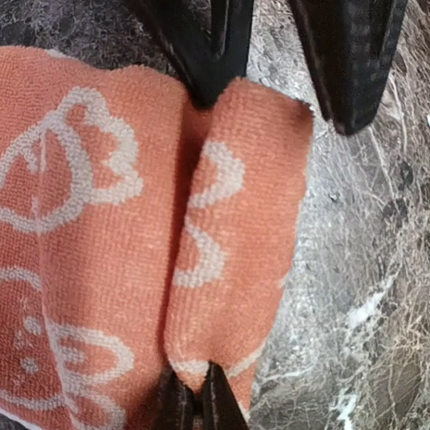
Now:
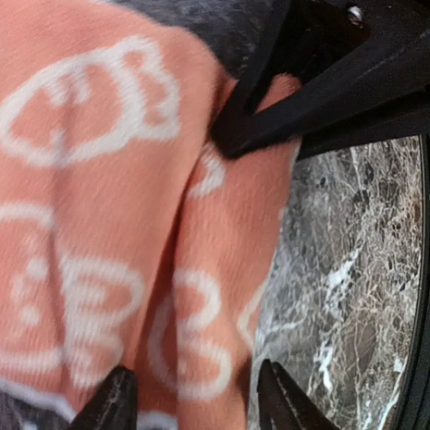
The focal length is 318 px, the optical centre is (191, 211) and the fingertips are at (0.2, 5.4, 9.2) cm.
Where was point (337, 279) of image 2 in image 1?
[360, 317]
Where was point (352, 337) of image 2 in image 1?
[385, 381]
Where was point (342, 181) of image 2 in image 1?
[365, 193]
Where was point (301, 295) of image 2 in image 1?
[309, 339]
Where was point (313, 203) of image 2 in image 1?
[321, 228]
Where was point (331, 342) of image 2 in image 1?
[354, 389]
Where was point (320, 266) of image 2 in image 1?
[335, 304]
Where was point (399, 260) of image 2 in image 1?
out of view
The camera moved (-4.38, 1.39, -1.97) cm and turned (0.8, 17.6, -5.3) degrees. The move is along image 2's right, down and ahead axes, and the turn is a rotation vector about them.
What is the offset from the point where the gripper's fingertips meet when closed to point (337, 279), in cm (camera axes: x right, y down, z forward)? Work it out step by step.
In image 1: (360, 317)
Lens distortion: large, but it has little effect on this depth
Without the rotation = (360, 317) rotated by (-0.8, -17.6, 5.3) degrees = (241, 321)
Shift in x = 241 - 337 = -96 px
Pixels from centre = 241 - 191 = 50 px
Depth = (focal length × move right - pixels from centre × move ahead) / shift = (318 × (-4.38) - 50 × (-1.97)) / (-96) = (-1392.84 - (-98.5)) / (-96) = -1294.34 / (-96) = 13.5 cm
Right of the camera ≈ 6.8 cm
Down from the camera ≈ 3.2 cm
From the fingertips = (right, down, depth) - fingertips = (6.8, 3.2, 13.5) - (0.2, 5.4, 9.2) = (6.6, -2.2, 4.3) cm
Would the fingertips close on that exact spot? no
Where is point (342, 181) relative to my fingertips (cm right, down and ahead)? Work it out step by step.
In image 1: (365, 193)
Lens distortion: large, but it has little effect on this depth
Without the rotation = (365, 193) rotated by (-0.8, -17.6, 5.3) degrees = (254, 209)
Shift in x = 254 - 342 = -88 px
Pixels from centre = 254 - 191 = 63 px
Depth = (focal length × move right - pixels from centre × move ahead) / shift = (318 × (-4.38) - 63 × (-1.97)) / (-88) = (-1392.84 - (-124.11)) / (-88) = -1268.73 / (-88) = 14.4 cm
Right of the camera ≈ 7.5 cm
Down from the camera ≈ -1.5 cm
From the fingertips = (right, down, depth) - fingertips = (7.5, -1.5, 14.4) - (0.2, 5.4, 9.2) = (7.3, -6.9, 5.2) cm
Would the fingertips close on that exact spot? no
